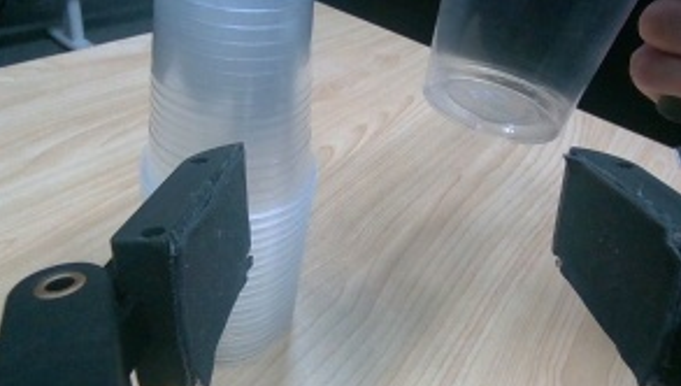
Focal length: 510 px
Quick one: depth of pixel column 163, row 247 (centimeters)? Number only. 6.9
What's farther from the viewpoint: pixel column 115, row 1 or pixel column 396, row 177? pixel column 115, row 1
Check: pixel column 221, row 29 nearer than 9.8 cm to camera? (yes/no) no
What's the distance to pixel column 140, row 96 from the camera position (centimeters)? Number only. 41.6
how much deeper in the frame is pixel column 377, row 45 than pixel column 52, row 87
(Unit: centimeters) Number only. 18.1
